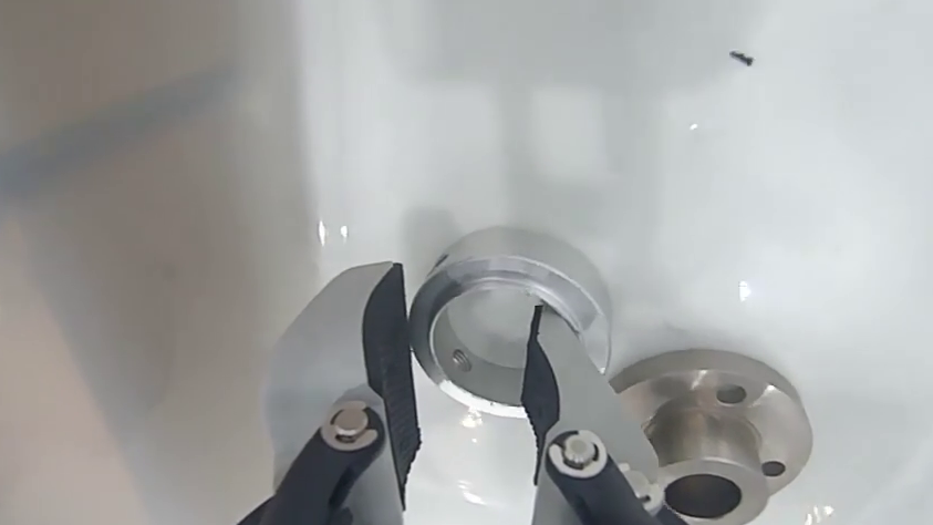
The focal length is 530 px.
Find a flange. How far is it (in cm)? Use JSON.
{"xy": [725, 422], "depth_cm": 12.8}
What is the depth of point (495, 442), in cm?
16.8
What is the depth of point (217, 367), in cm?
12.9
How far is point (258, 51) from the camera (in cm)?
10.8
